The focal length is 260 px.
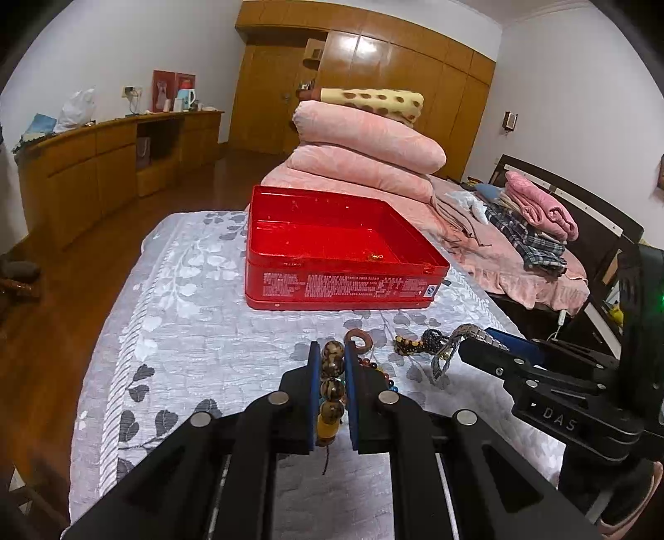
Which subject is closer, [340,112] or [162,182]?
[340,112]

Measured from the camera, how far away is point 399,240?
426 mm

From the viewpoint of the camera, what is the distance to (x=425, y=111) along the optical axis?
2621mm

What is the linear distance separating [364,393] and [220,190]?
81.67 inches

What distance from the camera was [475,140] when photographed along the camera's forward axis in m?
2.740

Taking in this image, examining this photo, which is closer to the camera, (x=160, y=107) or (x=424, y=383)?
(x=424, y=383)

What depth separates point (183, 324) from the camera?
219 mm

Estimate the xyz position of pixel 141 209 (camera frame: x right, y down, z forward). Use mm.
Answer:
(-1277, -489, 1301)

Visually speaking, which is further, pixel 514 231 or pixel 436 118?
pixel 436 118

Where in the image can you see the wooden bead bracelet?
[332, 386]

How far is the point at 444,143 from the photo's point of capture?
285.3cm

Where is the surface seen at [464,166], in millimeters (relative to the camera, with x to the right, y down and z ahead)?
(1875, -1661, 3008)

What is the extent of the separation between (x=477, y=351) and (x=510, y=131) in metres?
3.247

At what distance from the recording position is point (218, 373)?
7.49 inches

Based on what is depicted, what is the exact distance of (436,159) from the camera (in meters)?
0.908

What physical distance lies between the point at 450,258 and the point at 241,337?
1.437ft

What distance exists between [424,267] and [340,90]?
96.7 centimetres

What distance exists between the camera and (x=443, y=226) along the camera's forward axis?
0.893 meters
